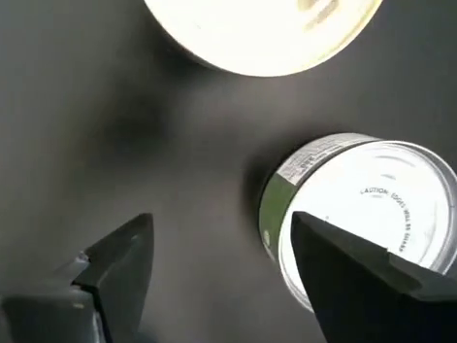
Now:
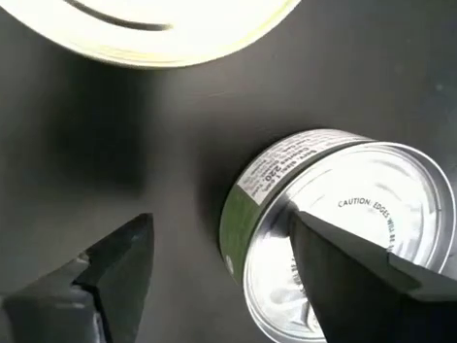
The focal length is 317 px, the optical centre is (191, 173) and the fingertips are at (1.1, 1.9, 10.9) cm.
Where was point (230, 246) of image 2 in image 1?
[267, 222]
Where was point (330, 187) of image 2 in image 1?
[353, 176]
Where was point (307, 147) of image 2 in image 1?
[336, 143]
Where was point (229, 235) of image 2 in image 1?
[267, 212]
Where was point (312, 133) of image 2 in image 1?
[342, 135]
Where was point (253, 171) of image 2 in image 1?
[291, 162]
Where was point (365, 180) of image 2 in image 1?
[383, 173]
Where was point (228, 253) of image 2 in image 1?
[265, 227]
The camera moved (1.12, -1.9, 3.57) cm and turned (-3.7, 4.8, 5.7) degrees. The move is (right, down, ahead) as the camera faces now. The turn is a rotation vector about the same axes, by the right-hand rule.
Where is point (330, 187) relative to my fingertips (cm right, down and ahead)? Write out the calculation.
Match in image 1: (353, 176)
Lens distortion: small
Without the rotation = (353, 176) rotated by (3.7, -4.8, -5.7) degrees = (320, 142)
Shift in y = 142 − 187 = -45 px
Pixels from centre = 142 − 173 = -31 px
Depth = (focal length × move down − pixels from centre × move ahead) ÷ shift = (317 × (-1.9) − (-31) × 3.57) ÷ (-45) = (-602.3 − (-110.67)) ÷ (-45) = -491.63 ÷ (-45) = 10.9 cm
Right of the camera = (x − centre x) × depth ÷ focal length = (330 − 191) × 10.9 ÷ 317 = 4.8 cm
Down from the camera = (y − centre y) × depth ÷ focal length = (187 − 173) × 10.9 ÷ 317 = 0.5 cm
Offset = (right, down, depth) − fingertips = (4.8, 0.5, 10.9) − (1.1, 1.9, 10.9) = (3.7, -1.4, 0.0) cm
Would closing now pinch that exact spot? maybe
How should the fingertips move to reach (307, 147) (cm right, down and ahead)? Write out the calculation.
Match in image 1: (336, 143)
Lens distortion: small
Without the rotation = (336, 143) rotated by (3.7, -4.8, -5.7) degrees = (302, 111)
Shift in y = 111 − 147 = -36 px
Pixels from centre = 111 − 173 = -62 px
Depth = (focal length × move down − pixels from centre × move ahead) ÷ shift = (317 × (-1.9) − (-62) × 3.57) ÷ (-36) = (-602.3 − (-221.34)) ÷ (-36) = -380.96 ÷ (-36) = 10.6 cm
Right of the camera = (x − centre x) × depth ÷ focal length = (307 − 191) × 10.6 ÷ 317 = 3.9 cm
Down from the camera = (y − centre y) × depth ÷ focal length = (147 − 173) × 10.6 ÷ 317 = -0.9 cm
Offset = (right, down, depth) − fingertips = (3.9, -0.9, 10.6) − (1.1, 1.9, 10.9) = (2.8, -2.8, -0.3) cm
Would closing now pinch that exact spot? no
